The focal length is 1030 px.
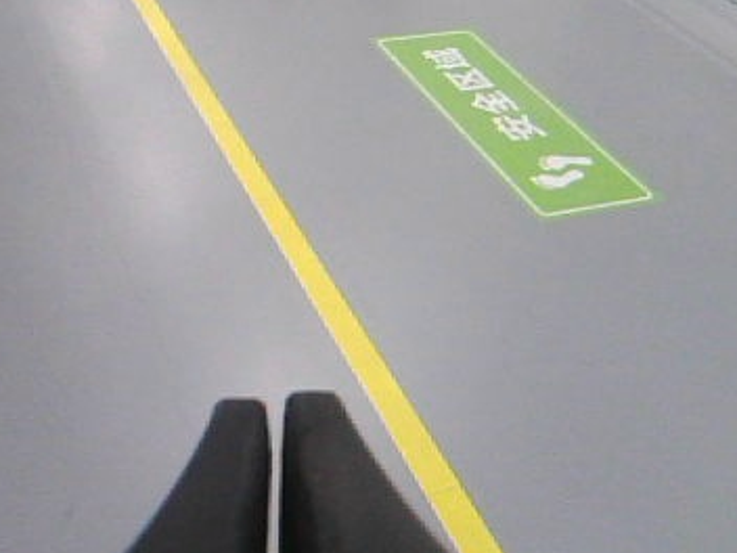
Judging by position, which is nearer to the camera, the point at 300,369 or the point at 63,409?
the point at 63,409

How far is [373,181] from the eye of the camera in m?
1.953

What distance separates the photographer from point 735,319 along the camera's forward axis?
5.819 feet

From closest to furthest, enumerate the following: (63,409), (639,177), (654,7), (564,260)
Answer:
(63,409) → (564,260) → (639,177) → (654,7)

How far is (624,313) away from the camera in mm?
1741

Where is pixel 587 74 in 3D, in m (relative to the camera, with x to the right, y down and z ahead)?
(0.505, -0.470, 2.431)

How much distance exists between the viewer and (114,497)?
130.2 centimetres

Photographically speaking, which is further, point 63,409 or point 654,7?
point 654,7

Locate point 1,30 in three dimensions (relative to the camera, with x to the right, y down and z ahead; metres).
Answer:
(-0.823, -0.552, 2.238)

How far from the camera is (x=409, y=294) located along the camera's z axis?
5.581ft

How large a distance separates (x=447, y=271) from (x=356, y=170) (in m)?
0.323

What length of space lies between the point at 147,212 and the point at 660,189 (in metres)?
0.993

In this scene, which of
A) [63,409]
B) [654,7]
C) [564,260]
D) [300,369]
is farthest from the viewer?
[654,7]

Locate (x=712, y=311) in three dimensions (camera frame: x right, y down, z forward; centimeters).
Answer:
(56.4, 5.4, 178.0)

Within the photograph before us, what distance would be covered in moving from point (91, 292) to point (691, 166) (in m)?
1.247

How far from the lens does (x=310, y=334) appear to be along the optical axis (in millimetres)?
1588

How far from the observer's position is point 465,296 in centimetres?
171.7

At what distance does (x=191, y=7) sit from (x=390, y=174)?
815 mm

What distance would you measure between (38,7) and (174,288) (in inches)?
42.29

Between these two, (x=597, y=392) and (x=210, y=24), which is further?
(x=210, y=24)

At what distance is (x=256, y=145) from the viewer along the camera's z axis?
6.536 ft

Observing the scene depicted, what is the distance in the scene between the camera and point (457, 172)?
2014 millimetres

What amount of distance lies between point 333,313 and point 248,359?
0.176 meters
